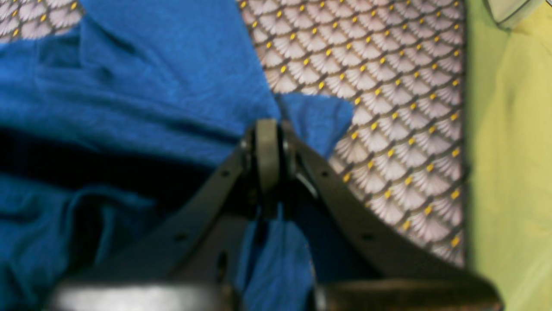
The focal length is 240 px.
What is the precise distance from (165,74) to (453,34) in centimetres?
31.5

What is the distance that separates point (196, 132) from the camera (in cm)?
17.2

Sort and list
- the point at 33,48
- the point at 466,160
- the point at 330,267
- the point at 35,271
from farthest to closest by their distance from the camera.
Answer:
the point at 466,160, the point at 33,48, the point at 35,271, the point at 330,267

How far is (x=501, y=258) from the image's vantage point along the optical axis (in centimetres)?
19.4

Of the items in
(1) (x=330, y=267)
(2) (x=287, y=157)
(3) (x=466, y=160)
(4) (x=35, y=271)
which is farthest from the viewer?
(3) (x=466, y=160)

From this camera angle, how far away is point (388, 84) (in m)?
0.235

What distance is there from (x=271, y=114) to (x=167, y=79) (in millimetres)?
89

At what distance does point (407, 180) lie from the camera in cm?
20.7

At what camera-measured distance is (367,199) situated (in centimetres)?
19.5

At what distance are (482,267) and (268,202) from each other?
0.669 ft

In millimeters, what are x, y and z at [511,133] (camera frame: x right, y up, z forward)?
(240, 23, 238)

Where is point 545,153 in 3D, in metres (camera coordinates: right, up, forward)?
(0.276, 0.002, 0.237)

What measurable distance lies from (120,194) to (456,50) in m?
0.354

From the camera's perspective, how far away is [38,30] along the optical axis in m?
0.188

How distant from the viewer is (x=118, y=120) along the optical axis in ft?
0.531

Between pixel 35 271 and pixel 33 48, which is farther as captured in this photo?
pixel 33 48

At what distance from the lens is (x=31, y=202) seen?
138mm

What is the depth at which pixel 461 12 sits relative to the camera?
0.289 meters

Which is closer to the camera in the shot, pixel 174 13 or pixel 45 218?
pixel 45 218

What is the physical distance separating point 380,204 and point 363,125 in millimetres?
71

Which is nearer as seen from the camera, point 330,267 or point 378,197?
point 330,267

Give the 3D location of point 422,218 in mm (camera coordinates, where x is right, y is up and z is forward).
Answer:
(124, -53, 199)

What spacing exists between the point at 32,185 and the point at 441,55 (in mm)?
376
